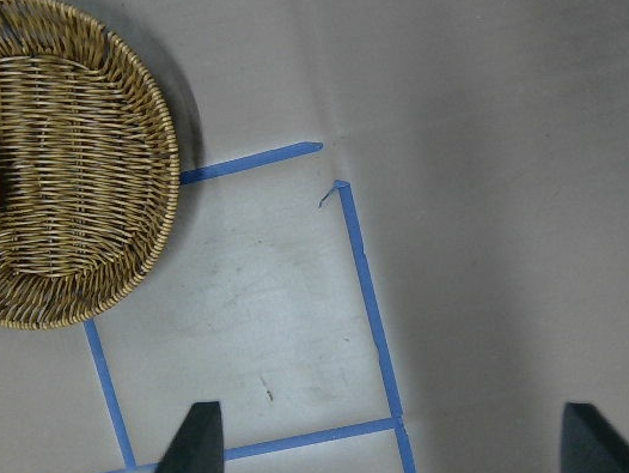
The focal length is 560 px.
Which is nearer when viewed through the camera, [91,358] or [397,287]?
[397,287]

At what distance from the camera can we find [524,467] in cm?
45.2

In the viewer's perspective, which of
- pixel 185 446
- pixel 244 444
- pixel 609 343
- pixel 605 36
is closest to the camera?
pixel 185 446

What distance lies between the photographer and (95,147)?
443mm

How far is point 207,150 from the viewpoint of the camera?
442mm

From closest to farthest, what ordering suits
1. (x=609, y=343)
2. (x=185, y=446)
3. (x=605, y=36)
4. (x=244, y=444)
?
(x=185, y=446), (x=605, y=36), (x=609, y=343), (x=244, y=444)

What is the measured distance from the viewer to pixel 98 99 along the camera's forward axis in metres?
0.44

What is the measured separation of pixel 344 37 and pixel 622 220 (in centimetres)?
25.2

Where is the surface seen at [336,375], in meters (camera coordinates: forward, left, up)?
(0.457, -0.018, -0.114)

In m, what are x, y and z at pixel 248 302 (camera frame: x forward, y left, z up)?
(0.456, 0.054, -0.053)

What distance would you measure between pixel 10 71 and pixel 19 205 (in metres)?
0.10

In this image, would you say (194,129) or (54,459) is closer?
(194,129)

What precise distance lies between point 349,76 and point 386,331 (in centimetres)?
20.1

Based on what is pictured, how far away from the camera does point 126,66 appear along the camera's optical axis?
0.41 meters

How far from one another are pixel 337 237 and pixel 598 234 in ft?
0.66

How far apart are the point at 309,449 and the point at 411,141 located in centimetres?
26.7

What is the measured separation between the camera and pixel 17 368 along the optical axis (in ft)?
1.60

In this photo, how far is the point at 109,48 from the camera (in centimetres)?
40.7

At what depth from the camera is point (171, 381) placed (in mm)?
474

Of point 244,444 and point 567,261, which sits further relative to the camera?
point 244,444

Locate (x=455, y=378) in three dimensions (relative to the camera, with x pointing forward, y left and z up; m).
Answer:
(0.447, -0.114, -0.115)

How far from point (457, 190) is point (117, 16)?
29.2 cm

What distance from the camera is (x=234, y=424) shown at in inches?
18.64
